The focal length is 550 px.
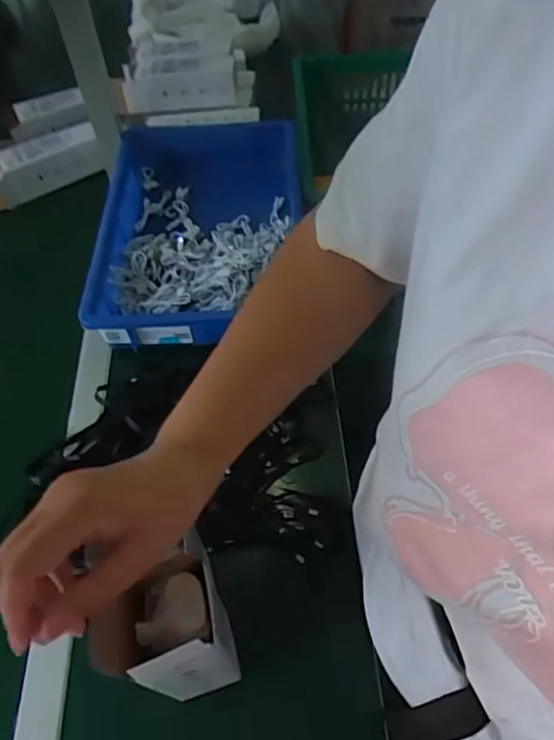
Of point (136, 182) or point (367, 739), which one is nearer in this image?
point (367, 739)

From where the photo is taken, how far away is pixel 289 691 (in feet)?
1.70

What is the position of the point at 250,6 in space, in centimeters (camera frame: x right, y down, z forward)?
(-6.5, -90.0, 136.6)

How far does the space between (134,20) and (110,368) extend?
899 mm

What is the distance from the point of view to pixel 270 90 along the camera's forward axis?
1090 mm

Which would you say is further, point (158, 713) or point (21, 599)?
point (158, 713)

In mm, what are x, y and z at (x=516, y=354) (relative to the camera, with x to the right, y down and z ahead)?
(86, -6, 199)

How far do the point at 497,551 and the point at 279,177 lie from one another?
913 millimetres

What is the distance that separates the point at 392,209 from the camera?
0.32 meters

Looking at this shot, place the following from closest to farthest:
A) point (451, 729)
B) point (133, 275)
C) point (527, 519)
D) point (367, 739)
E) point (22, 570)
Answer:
point (527, 519), point (22, 570), point (451, 729), point (367, 739), point (133, 275)

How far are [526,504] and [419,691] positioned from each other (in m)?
0.25

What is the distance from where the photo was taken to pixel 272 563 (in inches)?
22.81

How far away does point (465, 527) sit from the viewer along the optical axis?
8.57 inches

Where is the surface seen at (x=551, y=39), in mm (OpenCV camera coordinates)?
(94, -112, 188)

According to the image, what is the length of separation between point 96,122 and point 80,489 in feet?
2.73

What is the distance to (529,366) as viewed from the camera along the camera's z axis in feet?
0.64

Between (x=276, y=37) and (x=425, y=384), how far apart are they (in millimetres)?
1268

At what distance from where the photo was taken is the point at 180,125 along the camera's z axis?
943 mm

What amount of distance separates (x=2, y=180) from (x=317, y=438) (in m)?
0.70

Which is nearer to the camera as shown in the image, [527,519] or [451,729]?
[527,519]

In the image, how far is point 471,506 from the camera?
0.692 feet

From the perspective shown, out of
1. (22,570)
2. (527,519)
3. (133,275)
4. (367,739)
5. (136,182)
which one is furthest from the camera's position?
(136,182)

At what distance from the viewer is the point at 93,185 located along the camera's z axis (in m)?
1.00
